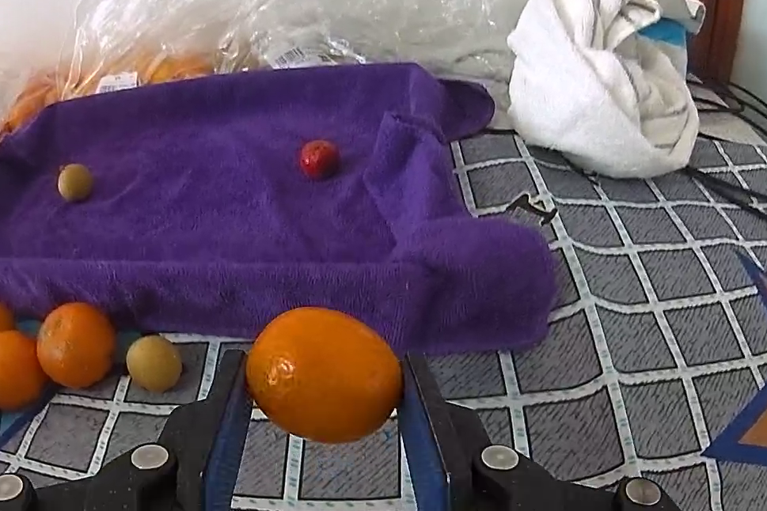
How far should the jaws open to grab the larger orange at x=321, y=372 (cm)? 3.5 centimetres
Compute the depth of the small red fruit at x=317, y=157 in camera coordinates. Give it in cm. 28.5 centimetres
